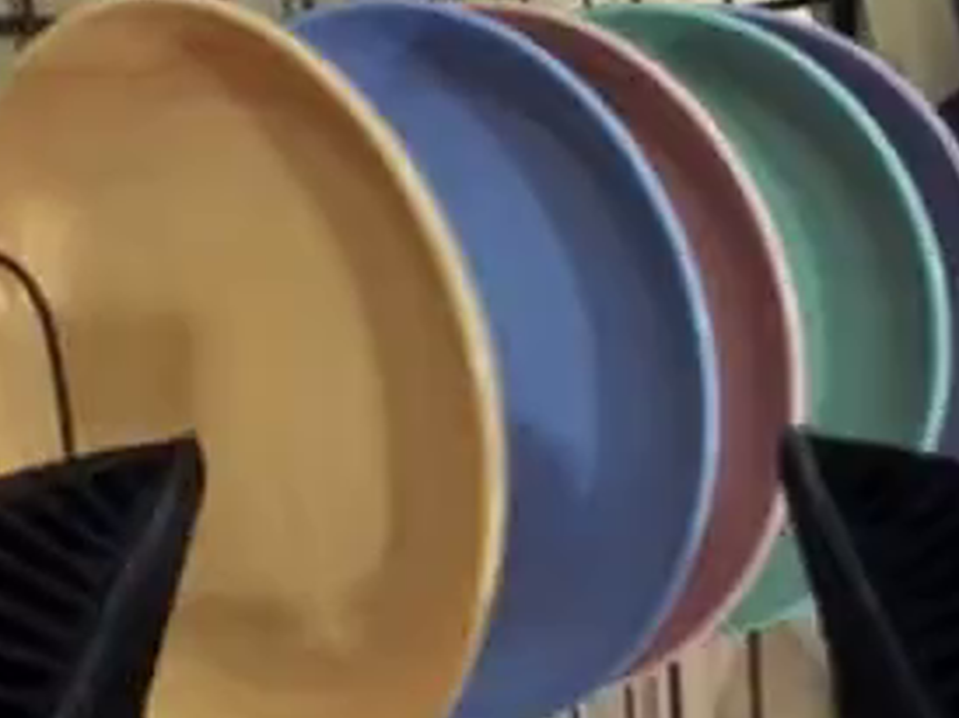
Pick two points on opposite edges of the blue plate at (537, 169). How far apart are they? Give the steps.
Physical size ≈ 14.8 cm
Edge pixels: (466, 11), (614, 678)
Size in the image = √((614 - 466)² + (678 - 11)²) = 683 px
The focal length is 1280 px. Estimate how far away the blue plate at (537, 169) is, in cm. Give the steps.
Depth = focal length · physical size / size in the image = 1280 · 14.8 / 683 = 27.7 cm
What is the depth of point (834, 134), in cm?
31.9
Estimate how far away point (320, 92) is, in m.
0.231
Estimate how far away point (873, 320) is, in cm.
32.9
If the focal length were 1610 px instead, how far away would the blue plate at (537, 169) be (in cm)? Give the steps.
Depth = focal length · physical size / size in the image = 1610 · 14.8 / 683 = 34.9 cm
